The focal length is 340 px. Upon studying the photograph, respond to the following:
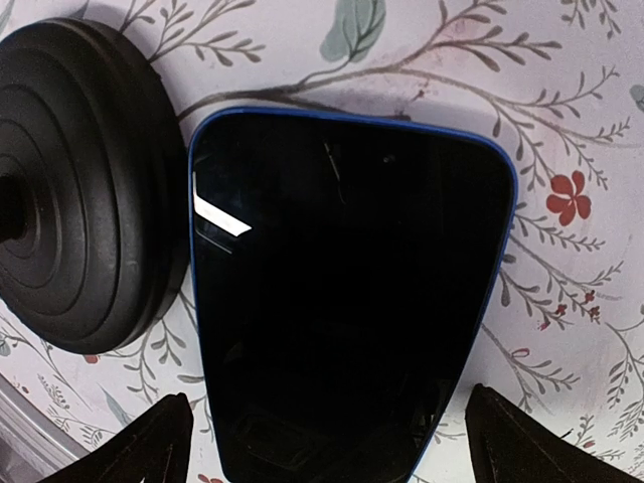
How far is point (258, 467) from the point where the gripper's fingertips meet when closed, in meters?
0.046

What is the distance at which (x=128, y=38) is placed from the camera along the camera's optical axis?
2.83 inches

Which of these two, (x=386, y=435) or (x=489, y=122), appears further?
(x=386, y=435)

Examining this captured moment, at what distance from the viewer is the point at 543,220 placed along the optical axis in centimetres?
7.3

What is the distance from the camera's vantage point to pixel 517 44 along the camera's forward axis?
6.1 centimetres

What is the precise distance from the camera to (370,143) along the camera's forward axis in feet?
0.211

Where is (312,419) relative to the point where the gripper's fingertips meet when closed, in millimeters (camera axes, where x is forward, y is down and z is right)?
(2, 3, -5)

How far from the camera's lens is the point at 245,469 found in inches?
4.34

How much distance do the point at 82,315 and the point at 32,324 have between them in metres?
0.038

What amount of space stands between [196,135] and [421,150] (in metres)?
0.047

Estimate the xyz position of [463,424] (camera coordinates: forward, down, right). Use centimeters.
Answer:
(9.7, 6.2, 4.7)

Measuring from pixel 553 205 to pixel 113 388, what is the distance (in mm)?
171

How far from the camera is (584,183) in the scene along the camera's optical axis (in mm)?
68

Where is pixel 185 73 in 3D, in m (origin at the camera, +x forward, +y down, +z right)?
(0.074, -0.041, -0.034)

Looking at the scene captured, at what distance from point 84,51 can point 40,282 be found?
0.068m

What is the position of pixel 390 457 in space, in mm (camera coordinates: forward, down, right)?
(96, 72, 22)

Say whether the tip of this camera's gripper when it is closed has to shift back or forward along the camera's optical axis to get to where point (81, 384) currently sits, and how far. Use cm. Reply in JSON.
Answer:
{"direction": "forward", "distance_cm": 3.1}

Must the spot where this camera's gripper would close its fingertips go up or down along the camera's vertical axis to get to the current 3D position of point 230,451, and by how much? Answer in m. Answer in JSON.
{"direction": "down", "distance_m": 0.026}

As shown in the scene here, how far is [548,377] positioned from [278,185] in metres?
0.100

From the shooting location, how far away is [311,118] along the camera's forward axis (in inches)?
2.53

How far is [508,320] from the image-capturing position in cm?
8.3

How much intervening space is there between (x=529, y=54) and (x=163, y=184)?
3.59 inches

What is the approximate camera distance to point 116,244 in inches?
2.85

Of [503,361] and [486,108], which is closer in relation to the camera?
[486,108]

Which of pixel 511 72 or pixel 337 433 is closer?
pixel 511 72
